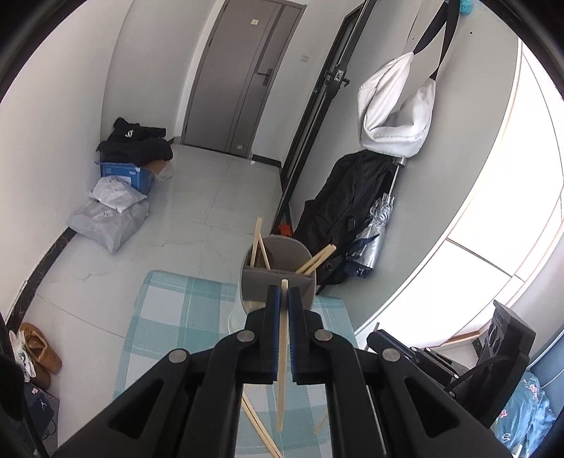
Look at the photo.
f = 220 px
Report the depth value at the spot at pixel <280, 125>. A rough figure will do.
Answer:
217 cm from the camera.
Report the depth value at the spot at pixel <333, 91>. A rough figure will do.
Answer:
76 cm from the camera.
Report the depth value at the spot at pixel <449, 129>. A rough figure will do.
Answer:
33 cm from the camera.
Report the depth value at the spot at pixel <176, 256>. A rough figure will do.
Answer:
96 cm from the camera.
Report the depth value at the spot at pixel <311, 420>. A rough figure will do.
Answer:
26 cm from the camera.
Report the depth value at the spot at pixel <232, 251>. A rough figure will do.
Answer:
113 cm from the camera.
